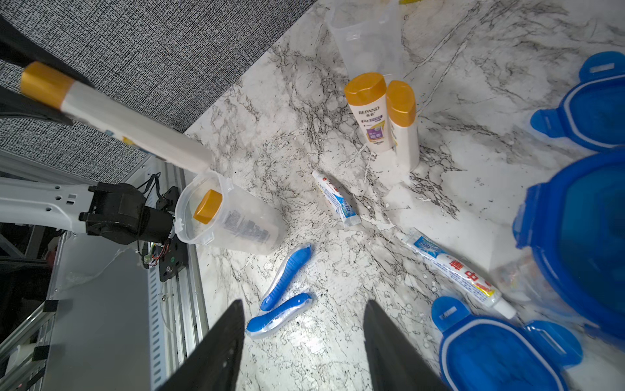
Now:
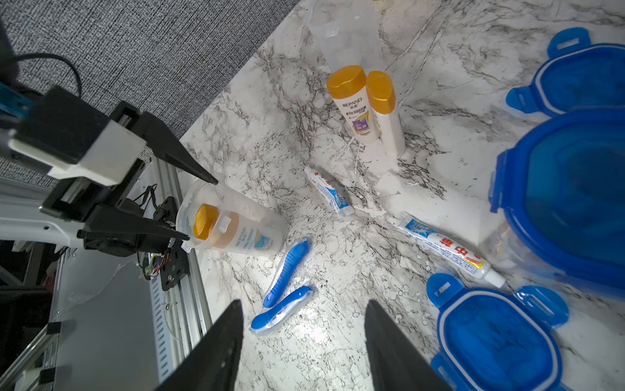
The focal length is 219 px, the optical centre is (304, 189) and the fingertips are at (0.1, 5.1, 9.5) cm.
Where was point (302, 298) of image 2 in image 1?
[300, 305]
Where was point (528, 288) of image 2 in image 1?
[540, 323]
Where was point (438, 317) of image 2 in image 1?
[441, 342]
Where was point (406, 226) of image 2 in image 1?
[415, 243]
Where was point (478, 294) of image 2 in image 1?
[485, 323]
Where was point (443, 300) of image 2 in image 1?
[448, 324]
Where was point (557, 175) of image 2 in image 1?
[596, 218]
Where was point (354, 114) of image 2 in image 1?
[370, 122]
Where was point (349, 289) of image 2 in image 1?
[349, 301]
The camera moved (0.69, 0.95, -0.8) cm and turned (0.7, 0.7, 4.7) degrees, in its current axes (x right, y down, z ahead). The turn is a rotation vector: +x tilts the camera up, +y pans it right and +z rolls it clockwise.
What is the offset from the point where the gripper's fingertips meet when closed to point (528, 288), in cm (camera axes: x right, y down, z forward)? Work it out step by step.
Same point in image 1: (540, 323)
Lens distortion: small
Corrected for the turn = (540, 323) rotated by (-0.7, -0.7, -4.7) degrees = (546, 305)
Shift in x = 546 - 528 = 18 px
Pixels from centre = 546 - 304 = 242 px
Depth = (focal length * move right - pixels from centre * move ahead) / shift = (219 * 0.69 - 242 * (-0.8)) / 18 = (151.11 - (-193.6)) / 18 = 344.71 / 18 = 19.2 cm
Right of the camera: about 19.7 cm
Down from the camera: about 8.1 cm
Offset = (right, down, depth) - fingertips = (19.7, 8.1, 19.2) - (0.1, 5.1, 9.5) = (19.6, 3.0, 9.7) cm
Between the fingers? no
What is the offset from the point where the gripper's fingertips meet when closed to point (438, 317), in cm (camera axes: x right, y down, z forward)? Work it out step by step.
Same point in image 1: (441, 342)
Lens distortion: small, but non-square pixels can throw off triangulation
Depth: about 22.3 cm
Right of the camera: about 13.7 cm
Down from the camera: about 12.2 cm
Offset = (right, down, depth) - fingertips = (13.7, 12.2, 22.3) - (0.1, 5.1, 9.5) = (13.6, 7.1, 12.8) cm
Between the fingers? no
